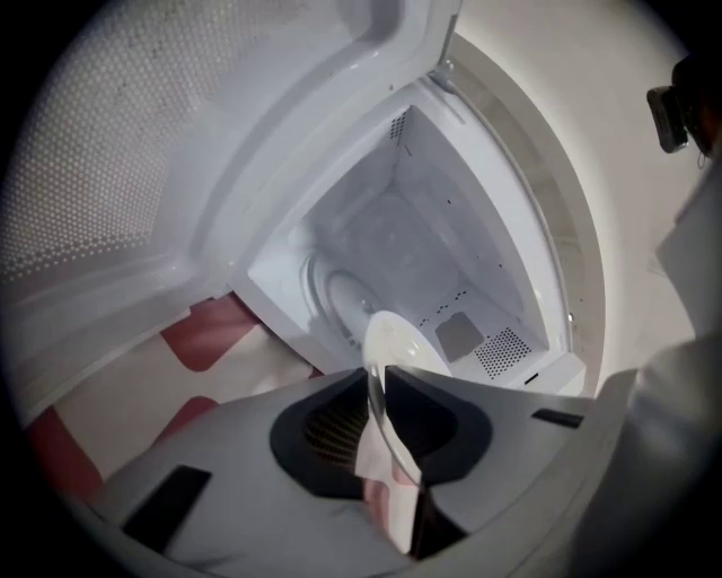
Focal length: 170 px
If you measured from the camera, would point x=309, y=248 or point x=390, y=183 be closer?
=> point x=309, y=248
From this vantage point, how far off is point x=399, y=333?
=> 15.3 cm
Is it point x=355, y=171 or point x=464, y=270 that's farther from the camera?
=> point x=464, y=270
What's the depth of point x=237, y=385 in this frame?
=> 9.6 cm
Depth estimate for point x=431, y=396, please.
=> 6.4 cm
